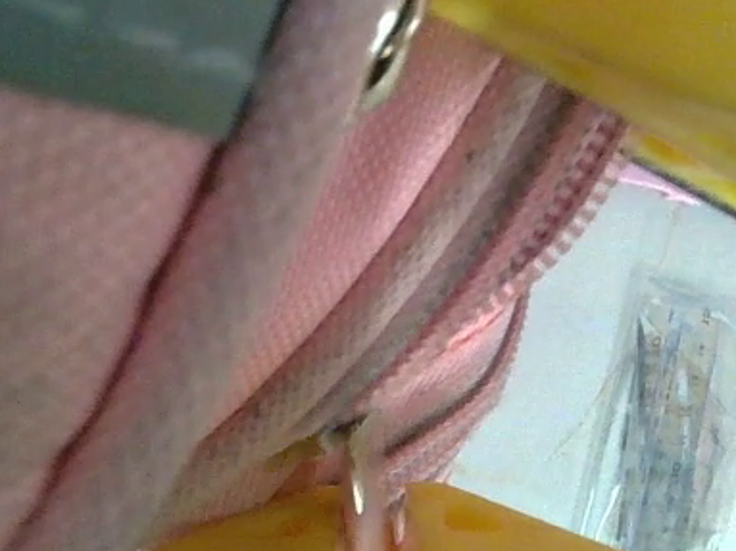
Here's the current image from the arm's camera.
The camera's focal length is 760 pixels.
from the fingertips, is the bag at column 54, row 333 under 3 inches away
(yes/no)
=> yes
